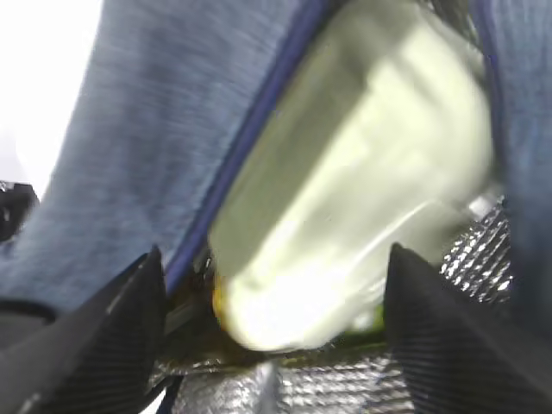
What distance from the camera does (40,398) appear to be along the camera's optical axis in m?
0.06

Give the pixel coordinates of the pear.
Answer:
[216, 297]

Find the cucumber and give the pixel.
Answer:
[373, 323]

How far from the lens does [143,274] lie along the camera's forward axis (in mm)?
102

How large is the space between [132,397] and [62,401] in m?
0.04

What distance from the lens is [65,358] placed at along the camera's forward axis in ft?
0.23

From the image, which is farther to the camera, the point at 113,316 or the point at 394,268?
the point at 394,268

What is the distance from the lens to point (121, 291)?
93mm

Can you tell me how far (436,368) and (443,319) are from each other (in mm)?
12

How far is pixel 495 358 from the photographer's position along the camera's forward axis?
0.230ft

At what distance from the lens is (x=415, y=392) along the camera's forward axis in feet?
0.33

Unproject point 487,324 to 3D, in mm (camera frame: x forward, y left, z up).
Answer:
(81, -40, -25)

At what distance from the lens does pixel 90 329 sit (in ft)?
0.26

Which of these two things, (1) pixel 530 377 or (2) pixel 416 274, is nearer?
(1) pixel 530 377

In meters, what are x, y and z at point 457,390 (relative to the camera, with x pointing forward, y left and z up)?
(0.080, -0.034, -0.037)

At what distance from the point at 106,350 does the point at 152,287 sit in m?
0.03

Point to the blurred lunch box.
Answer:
(345, 198)

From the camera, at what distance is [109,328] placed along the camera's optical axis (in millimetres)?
84
